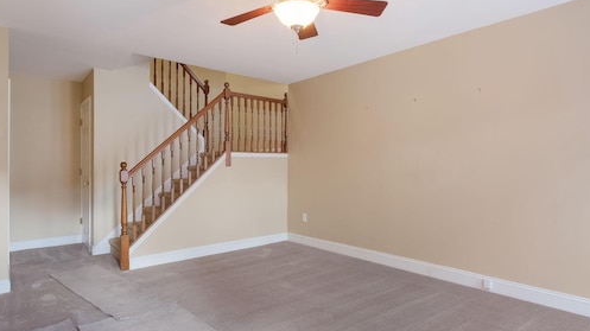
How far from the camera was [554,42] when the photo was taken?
123 inches

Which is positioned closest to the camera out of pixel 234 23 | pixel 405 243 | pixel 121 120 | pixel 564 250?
pixel 234 23

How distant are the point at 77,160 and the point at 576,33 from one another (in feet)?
21.8

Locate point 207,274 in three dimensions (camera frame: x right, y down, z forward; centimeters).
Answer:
(-102, 127, 407)

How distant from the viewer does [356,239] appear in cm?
486

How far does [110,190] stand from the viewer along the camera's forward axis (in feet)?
17.1

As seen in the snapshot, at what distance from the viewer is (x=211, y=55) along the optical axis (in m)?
4.38

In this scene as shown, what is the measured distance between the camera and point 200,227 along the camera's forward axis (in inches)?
195

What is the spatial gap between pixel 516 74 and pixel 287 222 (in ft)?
13.0

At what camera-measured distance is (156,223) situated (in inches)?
178

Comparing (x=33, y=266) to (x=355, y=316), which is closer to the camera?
(x=355, y=316)

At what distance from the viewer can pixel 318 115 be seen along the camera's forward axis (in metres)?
5.48

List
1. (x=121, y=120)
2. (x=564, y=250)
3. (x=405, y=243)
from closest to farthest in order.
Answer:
(x=564, y=250), (x=405, y=243), (x=121, y=120)

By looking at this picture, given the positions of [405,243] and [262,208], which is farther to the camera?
[262,208]

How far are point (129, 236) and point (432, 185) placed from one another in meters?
3.76

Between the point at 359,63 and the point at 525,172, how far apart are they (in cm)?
245

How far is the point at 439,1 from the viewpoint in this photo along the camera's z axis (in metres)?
2.98

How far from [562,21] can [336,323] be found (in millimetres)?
3230

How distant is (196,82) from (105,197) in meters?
2.35

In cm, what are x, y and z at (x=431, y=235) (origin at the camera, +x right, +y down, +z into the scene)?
(155, 80, 402)

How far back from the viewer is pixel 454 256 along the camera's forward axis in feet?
12.5

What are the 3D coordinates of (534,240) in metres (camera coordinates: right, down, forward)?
(2.20, 0.69, 3.25)

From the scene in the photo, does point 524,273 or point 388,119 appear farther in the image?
point 388,119
